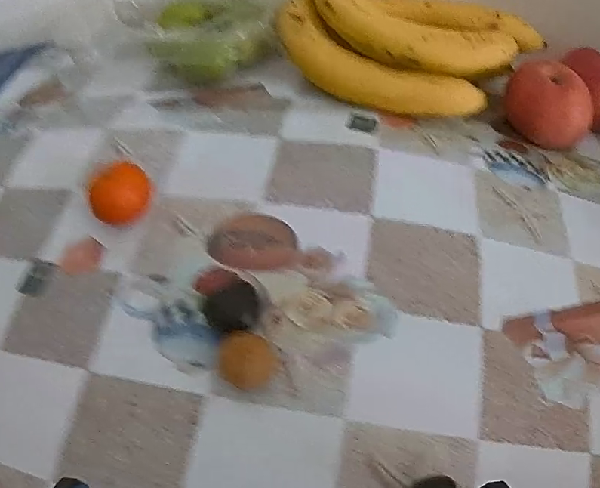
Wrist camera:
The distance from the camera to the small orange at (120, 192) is 25.5cm.
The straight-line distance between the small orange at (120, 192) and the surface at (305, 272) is 11.6cm.
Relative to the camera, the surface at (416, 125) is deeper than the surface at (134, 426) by 13.8cm.
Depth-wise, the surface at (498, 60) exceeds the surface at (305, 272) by 6.1cm.
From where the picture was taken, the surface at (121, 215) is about 26.0cm away.
